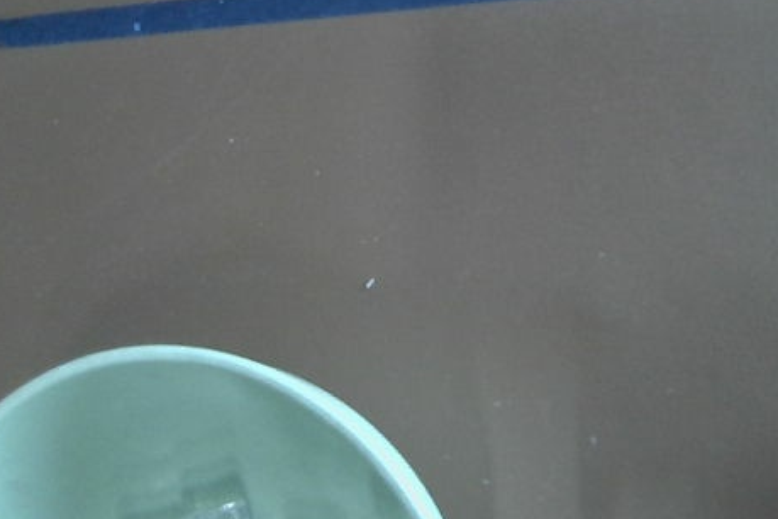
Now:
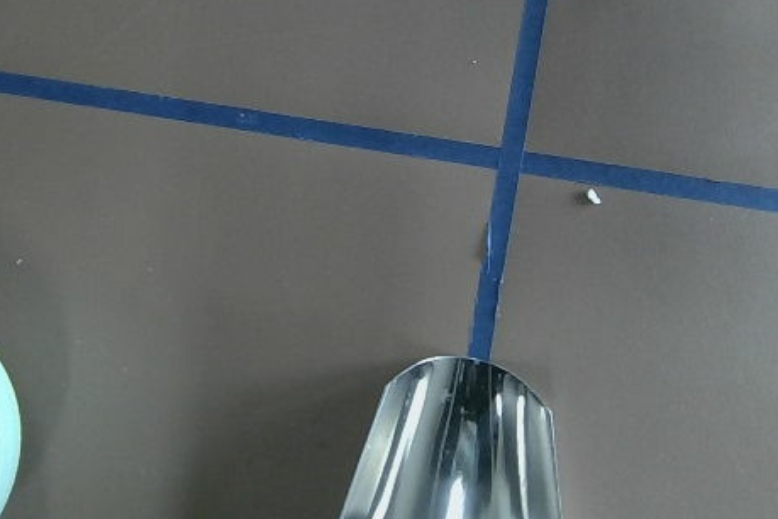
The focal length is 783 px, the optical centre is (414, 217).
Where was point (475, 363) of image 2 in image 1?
out of view
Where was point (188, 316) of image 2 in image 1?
[694, 324]
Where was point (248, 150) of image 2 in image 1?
[738, 10]
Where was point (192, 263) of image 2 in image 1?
[679, 229]
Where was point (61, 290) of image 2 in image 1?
[453, 319]
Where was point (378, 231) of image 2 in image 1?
out of view
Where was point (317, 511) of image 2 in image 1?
out of view
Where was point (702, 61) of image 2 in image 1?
out of view
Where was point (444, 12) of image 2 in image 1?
out of view
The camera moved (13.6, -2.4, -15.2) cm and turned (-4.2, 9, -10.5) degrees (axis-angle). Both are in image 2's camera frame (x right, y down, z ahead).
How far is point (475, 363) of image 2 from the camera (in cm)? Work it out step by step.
Match in image 1: out of view, so can't triangulate
Depth by eye: about 34.1 cm
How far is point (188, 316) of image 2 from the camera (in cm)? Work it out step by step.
Match in image 1: (694, 324)
Lens distortion: small
Corrected for the turn = (694, 324) rotated by (4.2, -9, 10.5) degrees = (543, 299)
Disparity in x = 543 - 188 = 355 px
Pixels from centre = 543 - 414 = 129 px
Depth = (focal length * move right - pixels from centre * move ahead) / disparity = (783 * 13.6 - 129 * (-15.2)) / 355 = (10648.8 - (-1960.8)) / 355 = 12609.6 / 355 = 35.5 cm
